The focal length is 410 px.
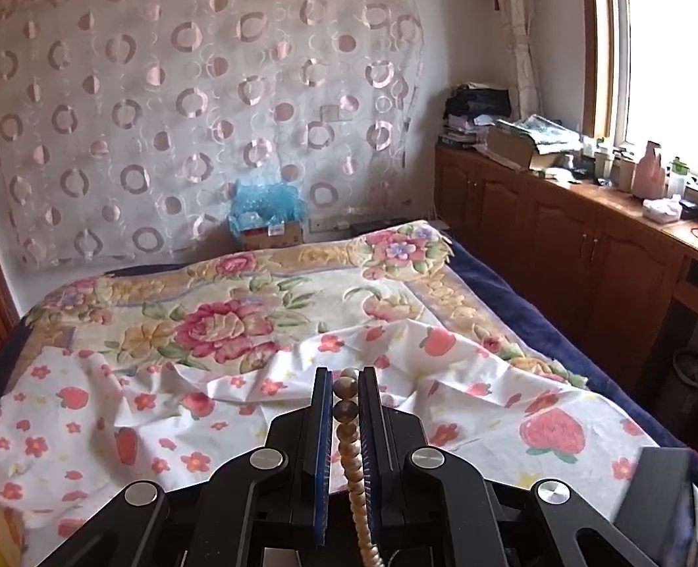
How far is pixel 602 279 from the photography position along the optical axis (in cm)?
130.4

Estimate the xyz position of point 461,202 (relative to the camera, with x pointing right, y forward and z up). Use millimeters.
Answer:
(610, 2100, 436)

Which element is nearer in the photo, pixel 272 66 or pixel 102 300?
pixel 102 300

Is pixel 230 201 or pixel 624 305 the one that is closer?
pixel 624 305

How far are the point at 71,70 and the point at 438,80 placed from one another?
1.904 meters

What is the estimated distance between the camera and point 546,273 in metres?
1.591

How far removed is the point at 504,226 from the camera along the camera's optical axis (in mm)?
1807

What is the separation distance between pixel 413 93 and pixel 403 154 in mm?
347

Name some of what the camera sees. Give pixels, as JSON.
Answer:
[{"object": "pearl necklace", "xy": [359, 513]}]

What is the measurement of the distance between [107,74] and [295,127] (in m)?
0.982

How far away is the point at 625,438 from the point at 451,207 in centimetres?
194.0

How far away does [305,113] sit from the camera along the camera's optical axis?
188.3cm

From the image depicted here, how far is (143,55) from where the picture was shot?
1.468 meters

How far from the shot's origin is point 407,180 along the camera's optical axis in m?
2.204

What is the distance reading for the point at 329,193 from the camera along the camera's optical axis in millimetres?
2094

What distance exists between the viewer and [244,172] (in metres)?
1.930

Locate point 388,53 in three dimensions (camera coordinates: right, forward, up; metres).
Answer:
(0.207, 1.835, 1.181)

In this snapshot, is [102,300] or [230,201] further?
[230,201]
